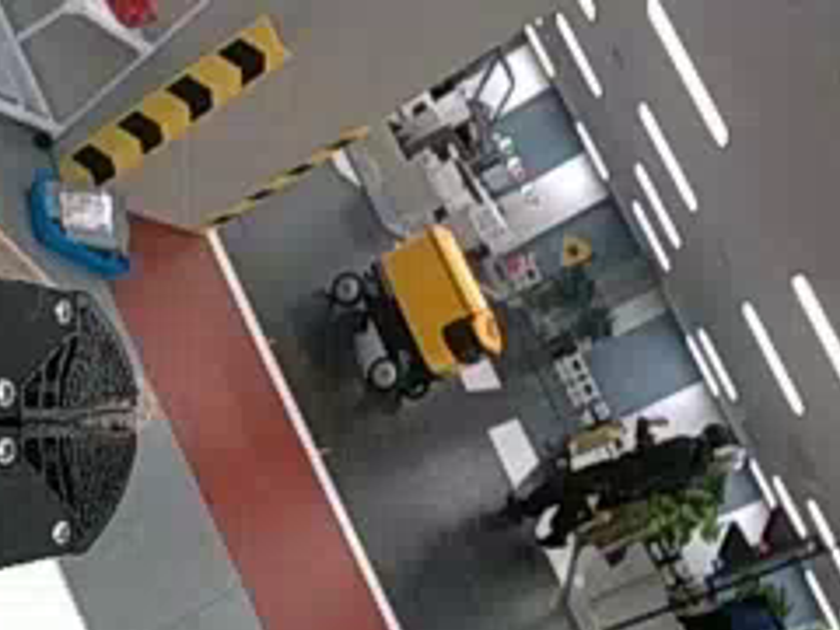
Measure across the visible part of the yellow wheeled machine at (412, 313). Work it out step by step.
Real size ≈ 74.8 cm
Edges: (383, 256), (446, 377)
Size in the image = √((446 − 383)² + (377 − 256)²) = 136 px
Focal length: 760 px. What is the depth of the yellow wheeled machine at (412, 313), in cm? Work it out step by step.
Distance from the camera = focal length × real size ÷ size in the image = 760 × 74.8 ÷ 136 = 418.0 cm
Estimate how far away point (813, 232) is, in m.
4.989
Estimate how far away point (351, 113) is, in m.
2.664
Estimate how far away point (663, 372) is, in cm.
1462.1
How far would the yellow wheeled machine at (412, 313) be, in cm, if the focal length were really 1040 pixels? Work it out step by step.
Distance from the camera = focal length × real size ÷ size in the image = 1040 × 74.8 ÷ 136 = 572.0 cm
